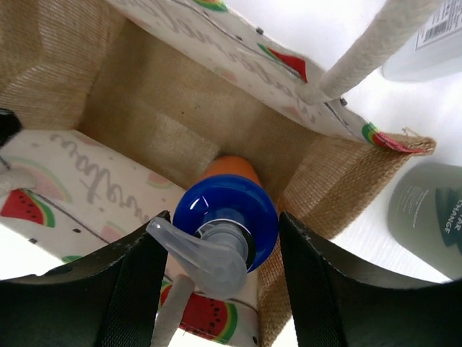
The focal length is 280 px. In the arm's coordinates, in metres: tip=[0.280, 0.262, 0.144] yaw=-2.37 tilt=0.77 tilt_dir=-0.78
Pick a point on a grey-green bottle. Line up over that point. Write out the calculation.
Grey-green bottle: pixel (426, 204)
Spot straight below the gripper: (223, 214)
Error right in the image ≈ 0.162 m
Error up in the image ≈ -0.010 m (as if seen from straight overhead; perspective puts the point's pixel above the landing spot)
Image right, in the arm's axes = (cos(yaw), sin(yaw)) = (cos(-2.37), sin(-2.37)) = (-0.717, -0.697)
Image up, in the arm's axes = (-sin(yaw), cos(yaw)) = (0.697, -0.717)
Move = error right × image right + error up × image up = 0.162 × (-0.717, -0.697) + (-0.010) × (0.697, -0.717) = (-0.123, -0.106) m
New position = tip + move = (0.280, 0.262) + (-0.123, -0.106) = (0.157, 0.156) m
Length of the move = √((-0.123)² + (-0.106)²) = 0.162 m
Lined up to begin with (within 0.02 m)? 0.162 ≥ 0.02, so no
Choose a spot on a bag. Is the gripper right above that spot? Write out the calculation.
Bag: pixel (81, 69)
Spot straight below the gripper: (223, 214)
Error right in the image ≈ -0.114 m
Error up in the image ≈ 0.095 m
Image right, in the arm's axes = (cos(yaw), sin(yaw)) = (cos(-2.37), sin(-2.37)) = (-0.717, -0.697)
Image up, in the arm's axes = (-sin(yaw), cos(yaw)) = (0.697, -0.717)
Move = error right × image right + error up × image up = -0.114 × (-0.717, -0.697) + 0.095 × (0.697, -0.717) = (0.148, 0.011) m
New position = tip + move = (0.280, 0.262) + (0.148, 0.011) = (0.428, 0.273) m
Length of the move = √(0.148² + 0.011²) = 0.148 m
Lined up (within 0.02 m)? 0.148 ≥ 0.02, so no
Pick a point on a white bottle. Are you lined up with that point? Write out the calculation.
White bottle: pixel (430, 56)
Spot straight below the gripper: (223, 214)
Error right in the image ≈ 0.141 m
Error up in the image ≈ 0.100 m
Image right, in the arm's axes = (cos(yaw), sin(yaw)) = (cos(-2.37), sin(-2.37)) = (-0.717, -0.697)
Image up, in the arm's axes = (-sin(yaw), cos(yaw)) = (0.697, -0.717)
Move = error right × image right + error up × image up = 0.141 × (-0.717, -0.697) + 0.100 × (0.697, -0.717) = (-0.031, -0.170) m
New position = tip + move = (0.280, 0.262) + (-0.031, -0.170) = (0.249, 0.092) m
Length of the move = √((-0.031)² + (-0.170)²) = 0.173 m
Lined up (within 0.02 m)? 0.173 ≥ 0.02, so no
